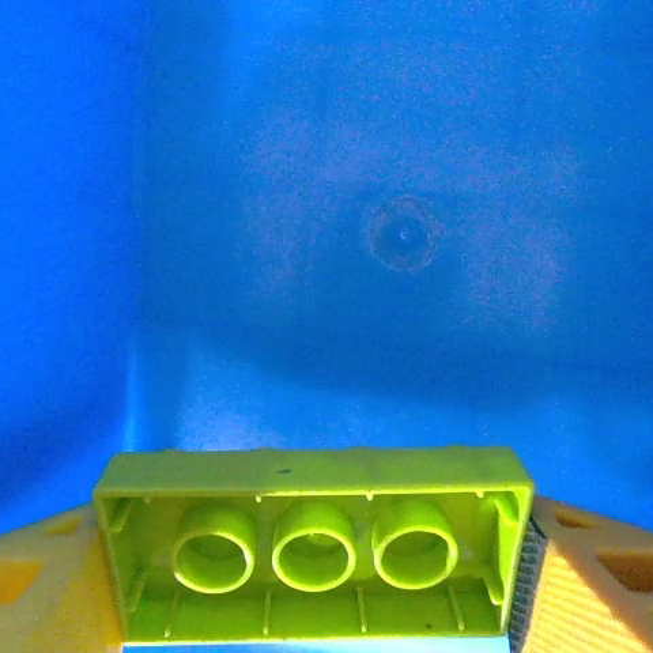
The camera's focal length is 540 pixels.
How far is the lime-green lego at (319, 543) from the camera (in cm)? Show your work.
Real span ≈ 6.2 cm
Edge pixels: (106, 549), (521, 539)
Span in pixels = √((521 − 106)² + (549 − 539)²) = 415 px
Distance from the camera = focal length × real span / span in pixels = 540 × 6.2 / 415 = 8.1 cm
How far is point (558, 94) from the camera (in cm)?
10.9
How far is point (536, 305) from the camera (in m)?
0.117
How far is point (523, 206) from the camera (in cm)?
11.4
